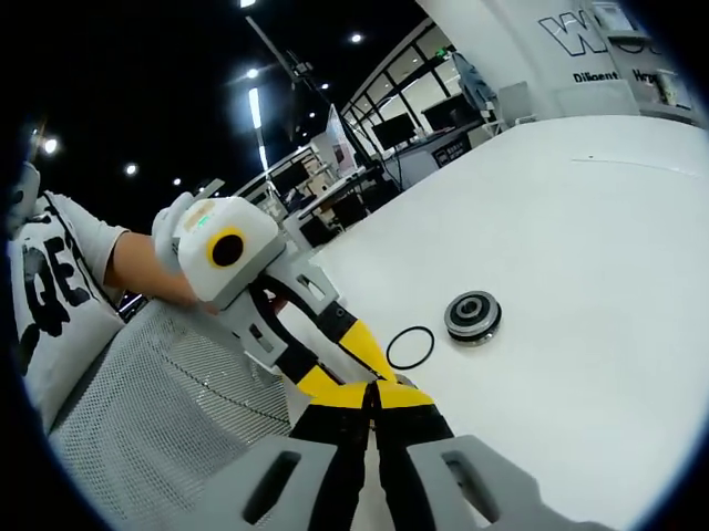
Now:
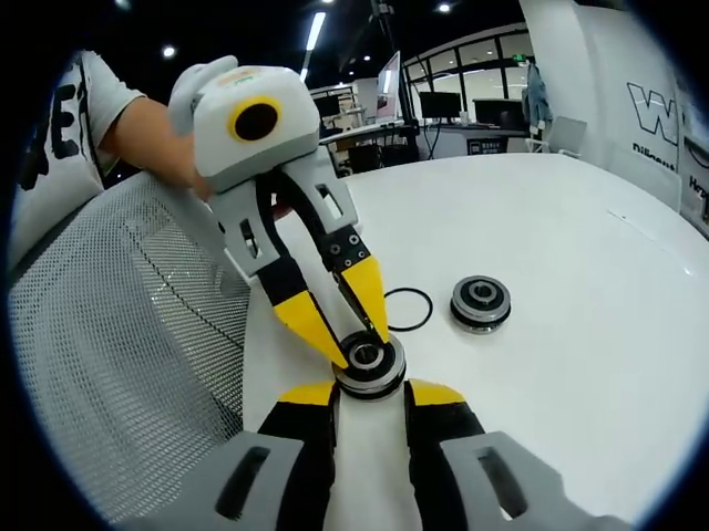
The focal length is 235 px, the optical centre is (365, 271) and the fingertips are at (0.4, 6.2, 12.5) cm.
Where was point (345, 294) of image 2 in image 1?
[351, 356]
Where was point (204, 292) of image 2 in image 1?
[243, 386]
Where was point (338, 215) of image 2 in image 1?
[321, 296]
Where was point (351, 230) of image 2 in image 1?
[336, 305]
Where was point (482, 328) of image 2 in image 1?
[480, 338]
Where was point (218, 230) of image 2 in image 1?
[234, 337]
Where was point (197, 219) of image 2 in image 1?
[214, 327]
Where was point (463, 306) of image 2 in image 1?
[456, 328]
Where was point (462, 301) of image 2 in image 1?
[453, 324]
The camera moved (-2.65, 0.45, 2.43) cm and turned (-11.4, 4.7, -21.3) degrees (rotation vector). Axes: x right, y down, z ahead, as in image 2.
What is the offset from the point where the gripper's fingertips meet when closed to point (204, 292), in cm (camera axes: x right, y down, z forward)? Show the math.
Same point in image 1: (243, 386)
Lens distortion: too large to triangulate
Depth ≈ 25.5 cm
Right of the camera ≈ -21.2 cm
Down from the camera ≈ 2.8 cm
From the fingertips = (right, down, depth) − fingertips = (-21.2, 2.8, 25.5) − (0.4, 6.2, 12.5) = (-21.6, -3.4, 13.0) cm
Between the fingers? no
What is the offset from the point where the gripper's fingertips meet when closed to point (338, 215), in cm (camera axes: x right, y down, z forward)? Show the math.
Same point in image 1: (321, 296)
Lens distortion: small
With the camera's turn undone = (321, 296) rotated by (11.4, -4.7, 21.3) degrees = (303, 228)
Shift in x = 303 − 338 = -35 px
Pixels from centre = 303 − 365 = -62 px
Depth = (focal length × move right − pixels from centre × move ahead) ÷ shift = (235 × (-2.65) − (-62) × 2.43) ÷ (-35) = (-622.75 − (-150.66)) ÷ (-35) = -472.09 ÷ (-35) = 13.5 cm
Right of the camera = (x − centre x) × depth ÷ focal length = (338 − 365) × 13.5 ÷ 235 = -1.6 cm
Down from the camera = (y − centre y) × depth ÷ focal length = (215 − 271) × 13.5 ÷ 235 = -3.2 cm
From the fingertips = (right, down, depth) − fingertips = (-1.6, -3.2, 13.5) − (0.4, 6.2, 12.5) = (-2.0, -9.4, 1.0) cm
Between the fingers? no
